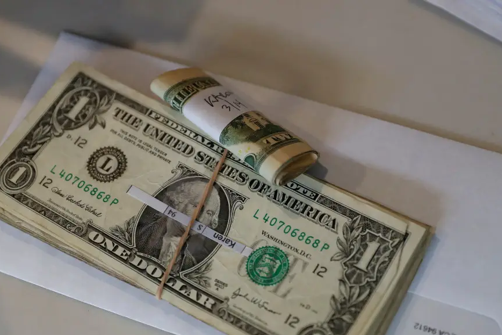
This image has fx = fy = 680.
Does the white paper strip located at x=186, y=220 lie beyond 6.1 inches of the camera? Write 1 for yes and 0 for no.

1

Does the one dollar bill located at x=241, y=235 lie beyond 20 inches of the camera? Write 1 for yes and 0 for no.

0

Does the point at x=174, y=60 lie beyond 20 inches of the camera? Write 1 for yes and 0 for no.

0

